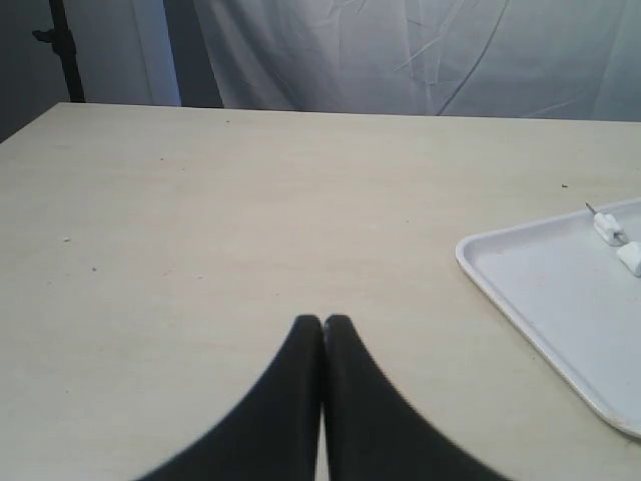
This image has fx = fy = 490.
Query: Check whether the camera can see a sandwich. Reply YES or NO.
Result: NO.
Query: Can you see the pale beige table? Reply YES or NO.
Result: YES.
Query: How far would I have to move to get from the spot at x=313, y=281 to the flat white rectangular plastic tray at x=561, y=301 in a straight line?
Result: ~18.4 cm.
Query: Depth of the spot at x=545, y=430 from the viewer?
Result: ~28.3 cm.
